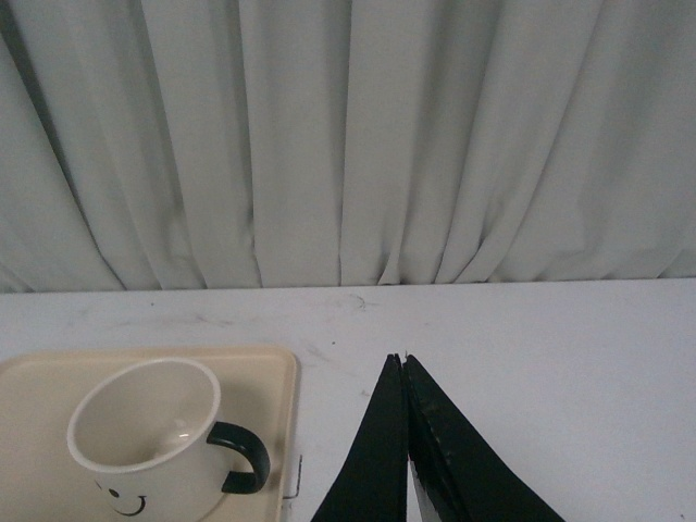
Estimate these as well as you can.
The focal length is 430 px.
Pixel x=29, y=241 sits 0.499 m from the camera.
The scene depth at pixel x=269, y=357 is 0.454 m.
From the lens, pixel x=645, y=447 is about 0.366 m away.
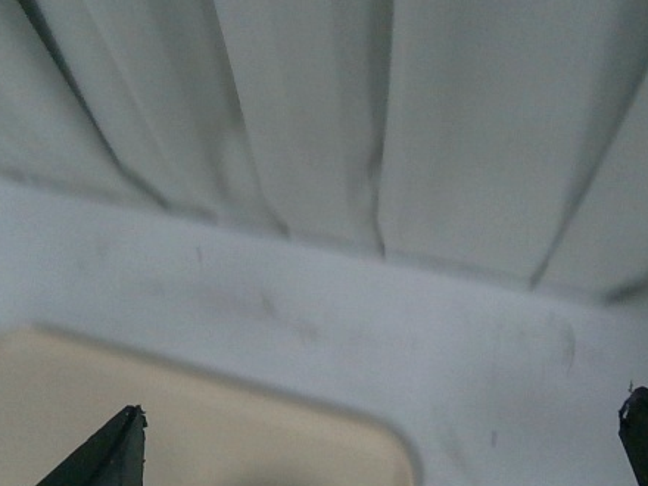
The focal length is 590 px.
Pixel x=103, y=221 sits 0.450 m from the camera.
The scene depth at pixel x=71, y=407 is 0.355 m.
From the lens, pixel x=167, y=360 is about 0.368 m away.
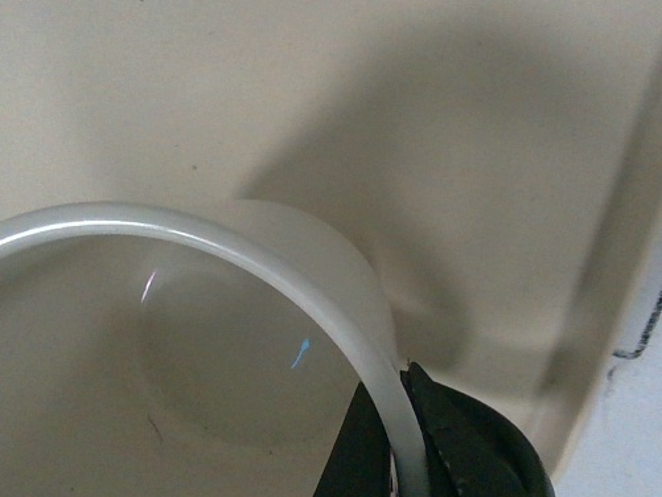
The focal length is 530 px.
Pixel x=303, y=101 sits 0.173 m from the camera.
The scene depth at pixel x=597, y=360 is 0.152 m.
From the lens, pixel x=505, y=70 is about 0.154 m away.
